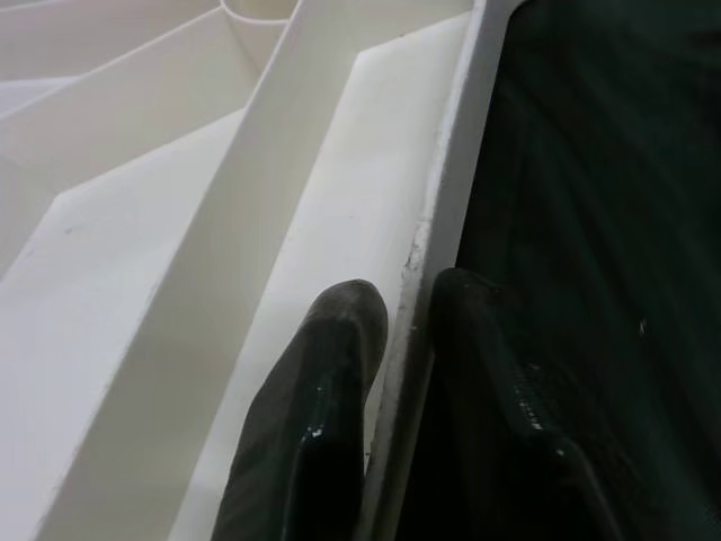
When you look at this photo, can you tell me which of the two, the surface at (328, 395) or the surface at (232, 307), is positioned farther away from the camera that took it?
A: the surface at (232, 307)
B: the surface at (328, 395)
A
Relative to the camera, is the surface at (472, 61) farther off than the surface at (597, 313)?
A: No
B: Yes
B
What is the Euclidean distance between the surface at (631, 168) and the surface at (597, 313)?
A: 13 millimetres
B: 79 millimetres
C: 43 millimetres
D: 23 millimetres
C
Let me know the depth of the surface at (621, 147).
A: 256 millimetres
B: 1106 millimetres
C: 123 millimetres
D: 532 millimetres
C
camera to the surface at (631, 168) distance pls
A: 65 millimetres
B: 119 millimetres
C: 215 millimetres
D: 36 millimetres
B
